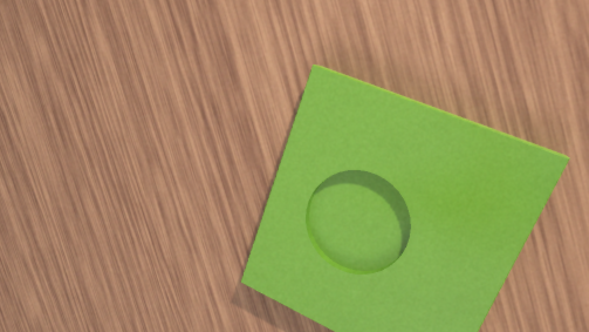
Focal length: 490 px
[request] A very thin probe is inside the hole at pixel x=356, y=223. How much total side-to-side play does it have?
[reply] 5.1 cm
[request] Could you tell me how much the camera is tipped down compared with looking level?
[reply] 68°
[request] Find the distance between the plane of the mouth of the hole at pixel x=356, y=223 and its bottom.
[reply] 0.5 cm
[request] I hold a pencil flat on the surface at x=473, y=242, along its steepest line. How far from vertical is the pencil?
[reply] 90°
